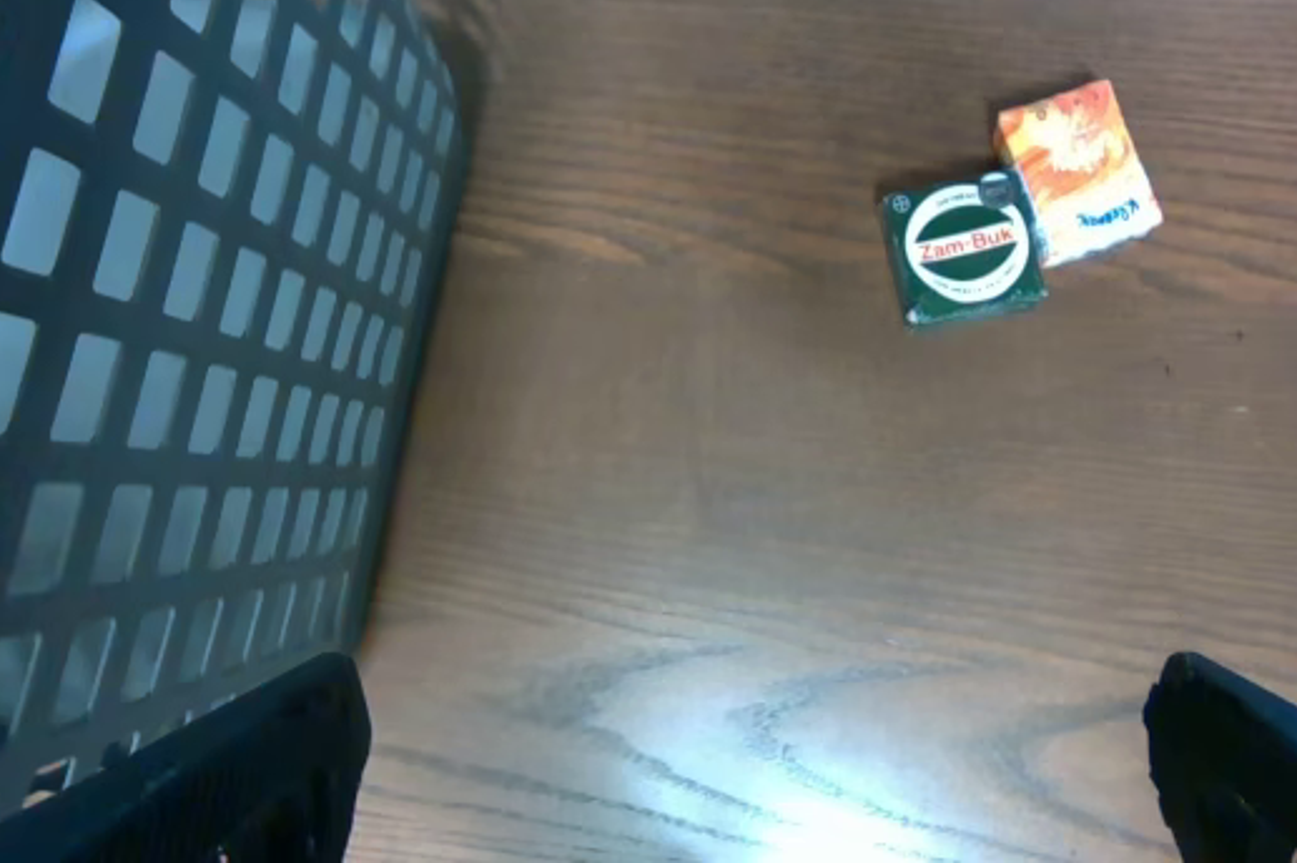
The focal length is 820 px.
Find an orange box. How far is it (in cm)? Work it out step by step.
Pixel: (1062, 139)
Opposite edges: (1048, 102), (1106, 246)
Size in pixels = √((1106 - 1048)² + (246 - 102)²) = 155 px
Actual size ≈ 7.3 cm
Depth = focal length × actual size / size in pixels = 820 × 7.3 / 155 = 38.6 cm
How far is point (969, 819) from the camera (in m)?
0.368
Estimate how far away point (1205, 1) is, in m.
0.406
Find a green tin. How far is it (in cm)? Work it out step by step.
Pixel: (962, 234)
Opposite edges: (891, 265), (1033, 237)
Size in pixels = √((1033 - 891)² + (265 - 237)²) = 145 px
Actual size ≈ 6.6 cm
Depth = focal length × actual size / size in pixels = 820 × 6.6 / 145 = 37.3 cm
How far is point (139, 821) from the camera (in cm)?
6.6
